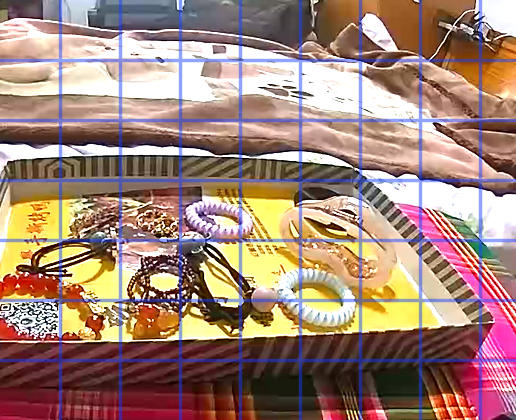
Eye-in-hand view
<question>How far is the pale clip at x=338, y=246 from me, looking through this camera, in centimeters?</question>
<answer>34.8 centimeters</answer>
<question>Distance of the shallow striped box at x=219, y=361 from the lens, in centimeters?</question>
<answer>22.2 centimeters</answer>
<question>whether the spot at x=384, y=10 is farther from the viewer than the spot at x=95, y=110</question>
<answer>yes</answer>
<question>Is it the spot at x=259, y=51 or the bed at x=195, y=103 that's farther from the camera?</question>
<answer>the spot at x=259, y=51</answer>
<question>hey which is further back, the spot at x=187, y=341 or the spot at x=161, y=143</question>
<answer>the spot at x=161, y=143</answer>
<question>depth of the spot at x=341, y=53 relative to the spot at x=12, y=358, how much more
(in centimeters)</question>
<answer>185.3 centimeters</answer>
